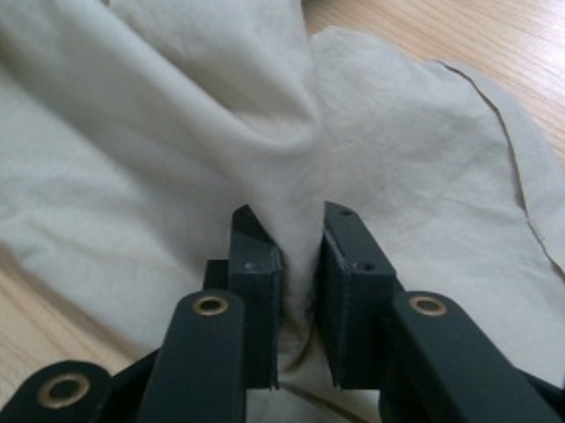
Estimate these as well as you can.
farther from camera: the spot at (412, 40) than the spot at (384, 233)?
yes
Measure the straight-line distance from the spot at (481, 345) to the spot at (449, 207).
5.7 cm
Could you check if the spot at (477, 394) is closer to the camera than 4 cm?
no
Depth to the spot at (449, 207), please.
11.5 cm
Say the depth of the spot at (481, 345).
6.3 cm
